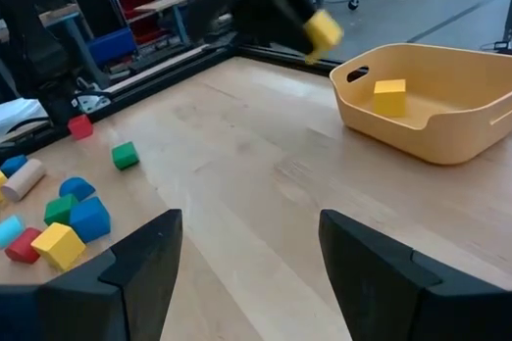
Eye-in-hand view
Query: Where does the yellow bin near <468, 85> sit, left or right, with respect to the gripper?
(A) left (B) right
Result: (B) right
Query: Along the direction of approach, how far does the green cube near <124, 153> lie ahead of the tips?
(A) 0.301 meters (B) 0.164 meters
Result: (A) 0.301 meters
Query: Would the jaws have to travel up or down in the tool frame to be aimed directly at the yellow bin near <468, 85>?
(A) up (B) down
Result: (A) up
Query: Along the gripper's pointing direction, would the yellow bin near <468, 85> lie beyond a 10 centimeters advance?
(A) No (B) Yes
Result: (B) Yes
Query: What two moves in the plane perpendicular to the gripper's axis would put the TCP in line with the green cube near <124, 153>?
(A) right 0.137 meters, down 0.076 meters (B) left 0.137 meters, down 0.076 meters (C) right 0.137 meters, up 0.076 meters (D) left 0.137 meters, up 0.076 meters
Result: (B) left 0.137 meters, down 0.076 meters
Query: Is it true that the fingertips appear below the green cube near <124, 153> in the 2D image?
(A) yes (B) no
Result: (A) yes
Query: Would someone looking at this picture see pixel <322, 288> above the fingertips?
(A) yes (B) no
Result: (B) no
